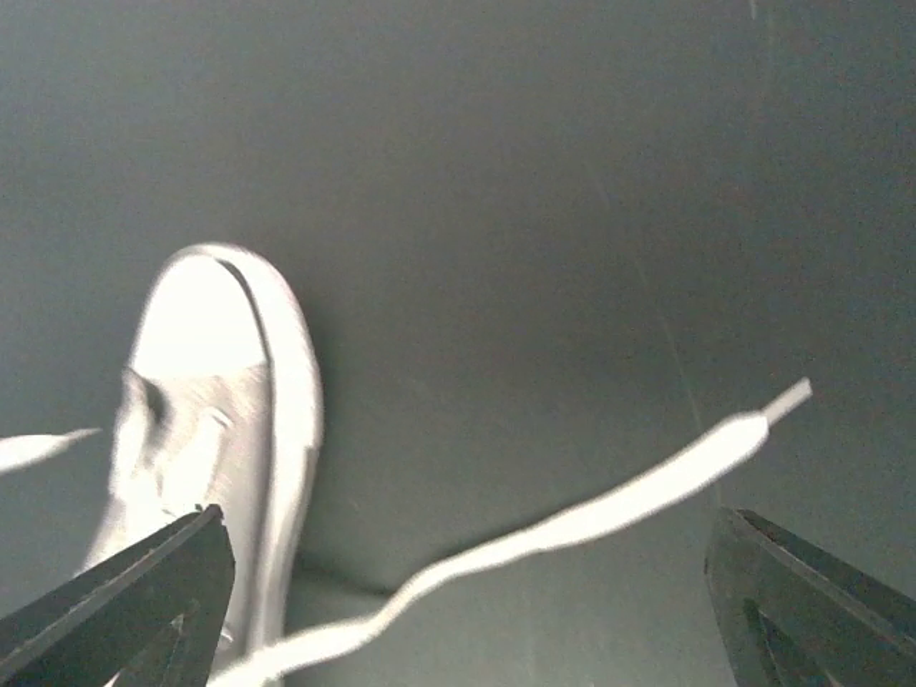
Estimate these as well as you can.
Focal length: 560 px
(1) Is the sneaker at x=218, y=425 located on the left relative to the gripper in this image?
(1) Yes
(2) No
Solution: 1
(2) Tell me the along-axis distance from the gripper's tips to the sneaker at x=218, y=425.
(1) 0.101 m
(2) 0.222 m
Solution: 1
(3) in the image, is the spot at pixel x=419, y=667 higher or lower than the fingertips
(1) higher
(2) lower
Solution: 2
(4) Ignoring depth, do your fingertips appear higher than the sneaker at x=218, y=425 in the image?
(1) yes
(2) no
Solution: 2
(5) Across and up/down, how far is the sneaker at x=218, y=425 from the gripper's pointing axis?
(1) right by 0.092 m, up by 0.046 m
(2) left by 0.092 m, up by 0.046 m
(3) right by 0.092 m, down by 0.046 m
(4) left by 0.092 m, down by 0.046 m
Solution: 4
